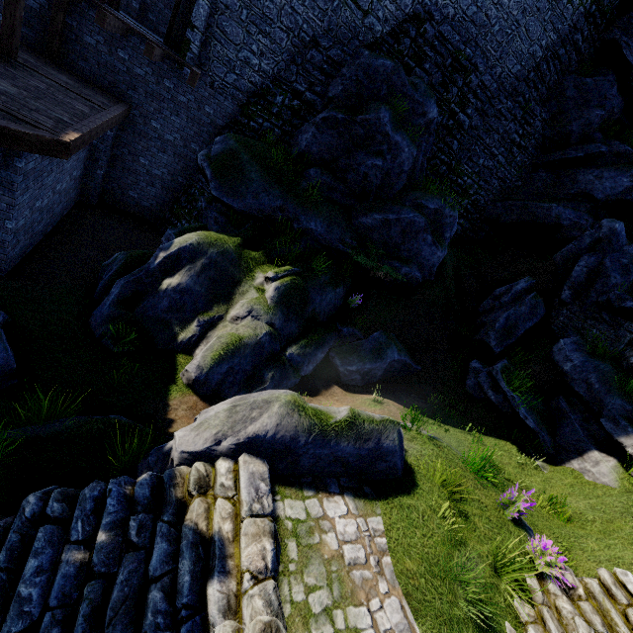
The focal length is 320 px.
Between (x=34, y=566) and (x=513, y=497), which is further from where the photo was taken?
(x=513, y=497)

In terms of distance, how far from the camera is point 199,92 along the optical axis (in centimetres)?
1199

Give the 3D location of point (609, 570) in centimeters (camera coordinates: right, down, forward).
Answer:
(531, 460, 573)

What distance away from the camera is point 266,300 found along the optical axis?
8.97 meters

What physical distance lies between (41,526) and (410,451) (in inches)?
235

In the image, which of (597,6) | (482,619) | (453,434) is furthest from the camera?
(597,6)

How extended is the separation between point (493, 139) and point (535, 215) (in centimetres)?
441

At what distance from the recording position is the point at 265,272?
30.6 feet

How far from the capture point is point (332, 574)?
4.06 m

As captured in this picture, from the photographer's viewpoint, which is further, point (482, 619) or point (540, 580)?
point (540, 580)

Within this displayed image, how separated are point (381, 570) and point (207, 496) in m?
2.65

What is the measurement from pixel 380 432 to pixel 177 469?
3138 mm

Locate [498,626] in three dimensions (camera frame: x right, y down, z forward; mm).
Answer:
(2633, 4474, 4566)

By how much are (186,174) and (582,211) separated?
18.9 metres

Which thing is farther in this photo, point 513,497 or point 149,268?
point 149,268

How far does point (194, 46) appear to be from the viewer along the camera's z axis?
11102 millimetres

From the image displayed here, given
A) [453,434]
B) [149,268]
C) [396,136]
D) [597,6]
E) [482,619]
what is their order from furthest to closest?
[597,6] → [396,136] → [453,434] → [149,268] → [482,619]

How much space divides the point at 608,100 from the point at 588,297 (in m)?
10.5

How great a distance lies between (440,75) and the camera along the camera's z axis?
13398 mm

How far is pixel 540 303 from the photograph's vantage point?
42.8 feet

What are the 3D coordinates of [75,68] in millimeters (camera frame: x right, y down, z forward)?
(-8204, -8440, 10781)

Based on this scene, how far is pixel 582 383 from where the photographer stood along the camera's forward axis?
8984 millimetres

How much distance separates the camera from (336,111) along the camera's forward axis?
11.0 m
